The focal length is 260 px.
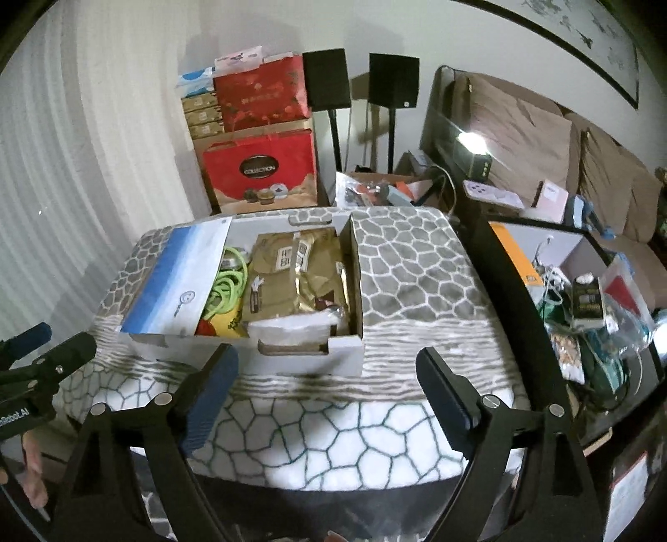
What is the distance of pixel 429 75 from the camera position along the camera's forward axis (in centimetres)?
78.5

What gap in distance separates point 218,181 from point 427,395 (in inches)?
31.08

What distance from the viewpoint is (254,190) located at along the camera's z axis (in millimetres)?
738

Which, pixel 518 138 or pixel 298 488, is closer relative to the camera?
pixel 298 488

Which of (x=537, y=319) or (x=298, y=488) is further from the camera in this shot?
(x=537, y=319)

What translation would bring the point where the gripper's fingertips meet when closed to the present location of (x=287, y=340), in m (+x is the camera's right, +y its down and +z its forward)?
(-0.036, 0.020, 0.094)

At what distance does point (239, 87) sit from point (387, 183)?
572 millimetres

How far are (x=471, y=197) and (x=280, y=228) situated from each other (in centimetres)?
44.4

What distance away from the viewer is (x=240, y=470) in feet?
0.528

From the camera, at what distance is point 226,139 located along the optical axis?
67.8cm

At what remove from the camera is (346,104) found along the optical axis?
71.3 centimetres

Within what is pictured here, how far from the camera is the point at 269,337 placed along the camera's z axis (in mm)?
221

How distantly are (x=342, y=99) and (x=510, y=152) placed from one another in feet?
2.053

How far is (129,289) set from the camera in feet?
1.086

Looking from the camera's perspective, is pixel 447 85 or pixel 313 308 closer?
pixel 313 308

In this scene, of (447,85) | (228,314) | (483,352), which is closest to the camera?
(483,352)

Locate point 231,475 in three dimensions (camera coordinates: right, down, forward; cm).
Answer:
(-8.0, 16.7, 15.6)

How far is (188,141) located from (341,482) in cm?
90.9

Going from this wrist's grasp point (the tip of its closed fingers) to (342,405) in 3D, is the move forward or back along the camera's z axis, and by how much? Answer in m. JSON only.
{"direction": "forward", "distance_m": 0.075}

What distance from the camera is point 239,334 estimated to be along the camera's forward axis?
25.8 centimetres

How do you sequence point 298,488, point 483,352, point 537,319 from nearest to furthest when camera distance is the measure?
point 298,488 < point 537,319 < point 483,352

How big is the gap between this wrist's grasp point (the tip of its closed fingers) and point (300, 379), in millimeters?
115

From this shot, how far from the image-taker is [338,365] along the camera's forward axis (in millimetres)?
204

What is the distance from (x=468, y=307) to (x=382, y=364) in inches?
5.17

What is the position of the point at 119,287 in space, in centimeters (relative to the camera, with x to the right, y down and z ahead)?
(-35.7, 1.9, 33.7)

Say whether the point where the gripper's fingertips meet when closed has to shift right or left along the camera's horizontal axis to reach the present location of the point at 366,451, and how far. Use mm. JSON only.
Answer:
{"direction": "right", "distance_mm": 31}

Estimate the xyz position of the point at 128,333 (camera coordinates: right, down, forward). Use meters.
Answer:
(-0.195, 0.056, 0.192)
